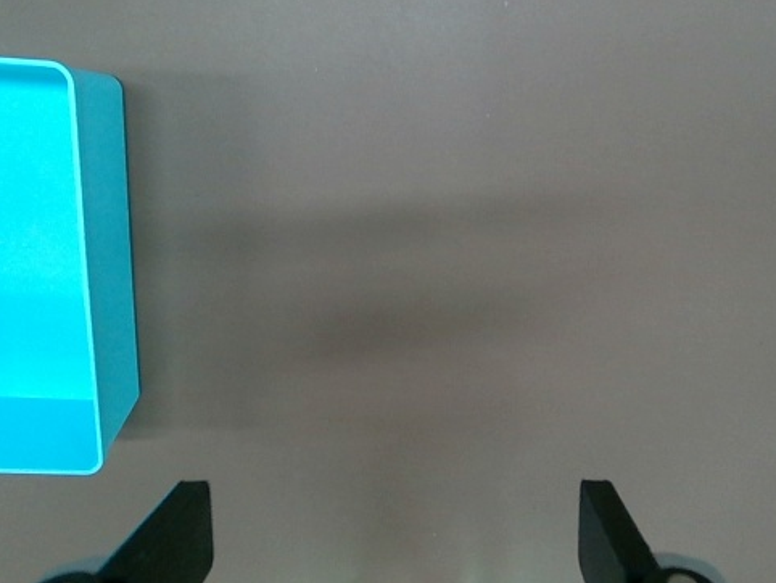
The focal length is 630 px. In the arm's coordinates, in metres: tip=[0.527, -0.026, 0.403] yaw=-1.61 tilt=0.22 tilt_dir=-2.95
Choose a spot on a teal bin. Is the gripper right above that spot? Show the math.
Teal bin: at (115, 266)
Spot straight below the gripper: (400, 188)
Gap right in the image ~ -0.233 m
Gap up in the image ~ -0.048 m
Image right, in the arm's axes = (cos(yaw), sin(yaw)) = (cos(-1.61), sin(-1.61)) = (-0.039, -0.999)
Image up, in the arm's axes = (-sin(yaw), cos(yaw)) = (0.999, -0.039)
Move = gap right * image right + gap up * image up = -0.233 * (-0.039, -0.999) + (-0.048) * (0.999, -0.039) = (-0.039, 0.235) m
Goal = tip + move = (0.527, -0.026) + (-0.039, 0.235) = (0.488, 0.209) m
Length of the move = sqrt((-0.039)**2 + 0.235**2) = 0.238 m
Lined up (within 0.02 m)? 0.238 >= 0.02, so no
